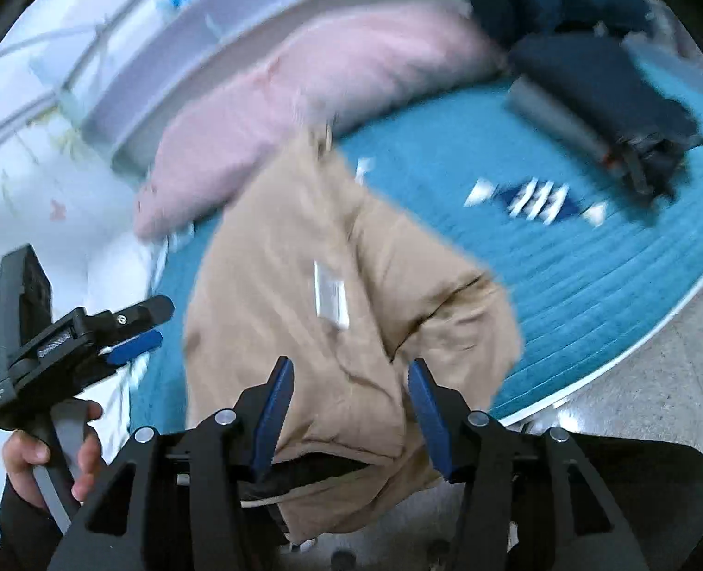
Which one is closer to the lens, the spot at pixel column 573, row 310 or the spot at pixel column 470, row 446, in this image? The spot at pixel column 470, row 446.
Would you say the spot at pixel column 398, row 200 is behind the spot at pixel column 530, row 260, depth-wise, from the camera's view? Yes.
Next: the spot at pixel column 576, row 155 or the spot at pixel column 528, row 113, which is closer to the camera? The spot at pixel column 576, row 155.
What is the true 3D distance from the spot at pixel column 576, row 155 to the spot at pixel column 398, row 200? Around 28.4 cm.
